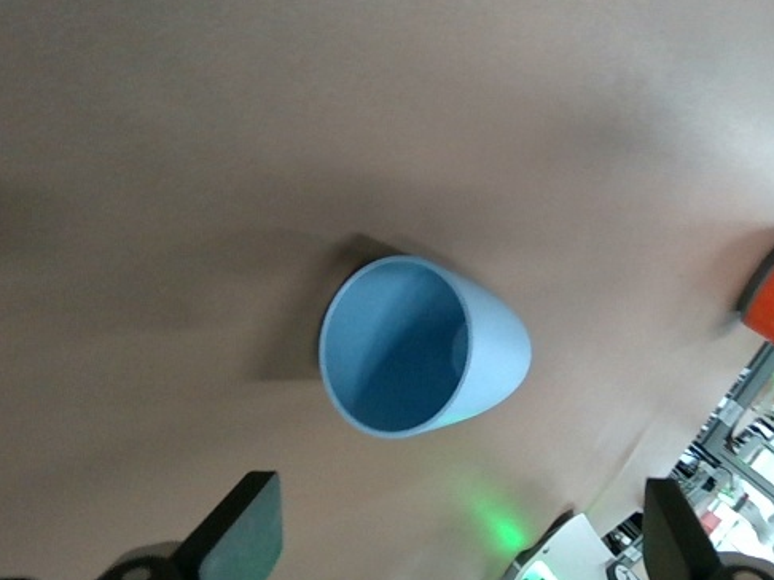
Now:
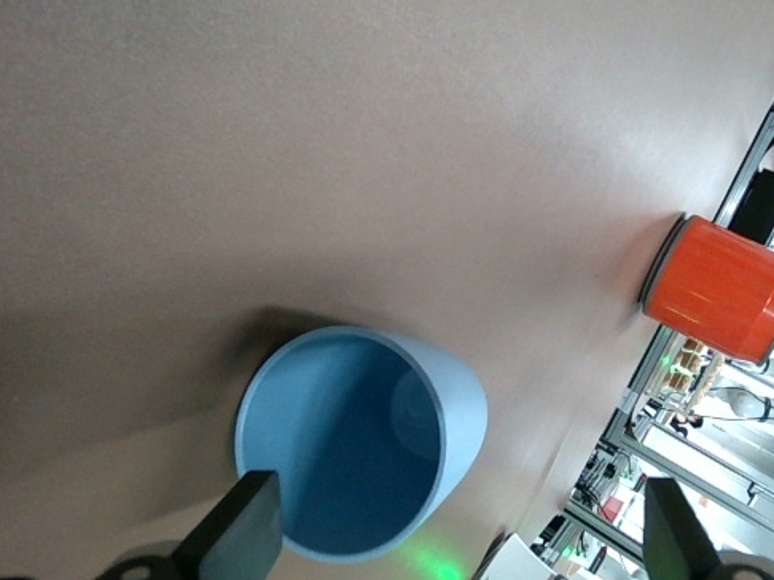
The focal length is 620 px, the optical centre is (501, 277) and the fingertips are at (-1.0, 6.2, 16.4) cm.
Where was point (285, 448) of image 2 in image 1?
[360, 347]
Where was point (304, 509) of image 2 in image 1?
[365, 395]
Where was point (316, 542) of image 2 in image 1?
[368, 419]
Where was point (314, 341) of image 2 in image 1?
[391, 266]
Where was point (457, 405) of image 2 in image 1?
[491, 338]
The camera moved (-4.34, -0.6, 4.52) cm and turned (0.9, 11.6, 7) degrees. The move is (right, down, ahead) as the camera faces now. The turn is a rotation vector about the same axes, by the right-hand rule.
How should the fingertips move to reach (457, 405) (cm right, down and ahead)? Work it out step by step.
Match in image 1: (491, 338)
Lens distortion: small
Without the rotation = (491, 338) rotated by (-0.9, -11.6, -7) degrees = (372, 358)
Shift in x = 372 - 457 = -85 px
Pixels from centre = 372 - 501 = -129 px
Depth = (focal length * move right - pixels from centre * move ahead) / shift = (620 * (-4.34) - (-129) * 4.52) / (-85) = (-2690.8 - (-583.08)) / (-85) = -2107.72 / (-85) = 24.8 cm
Right of the camera = (x - centre x) * depth / focal length = (457 - 501) * 24.8 / 620 = -1.8 cm
Down from the camera = (y - centre y) * depth / focal length = (405 - 277) * 24.8 / 620 = 5.1 cm
Offset = (right, down, depth) - fingertips = (-1.8, 5.1, 24.8) - (-1.0, 6.2, 16.4) = (-0.8, -1.1, 8.4) cm
Between the fingers? no
